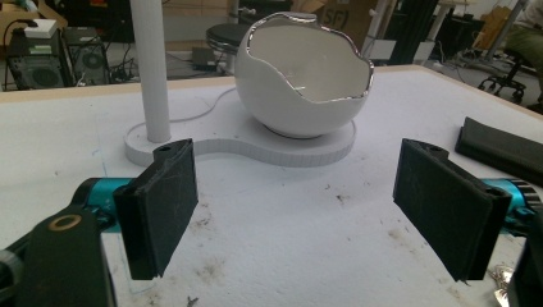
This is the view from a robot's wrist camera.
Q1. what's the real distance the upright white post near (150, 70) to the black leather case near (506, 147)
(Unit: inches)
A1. About 16.0 in apart.

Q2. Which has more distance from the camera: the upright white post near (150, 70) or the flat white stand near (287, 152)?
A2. The flat white stand is more distant.

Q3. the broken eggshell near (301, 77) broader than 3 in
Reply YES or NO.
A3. YES.

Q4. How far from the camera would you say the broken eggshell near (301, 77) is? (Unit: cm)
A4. Close to 33.7 cm.

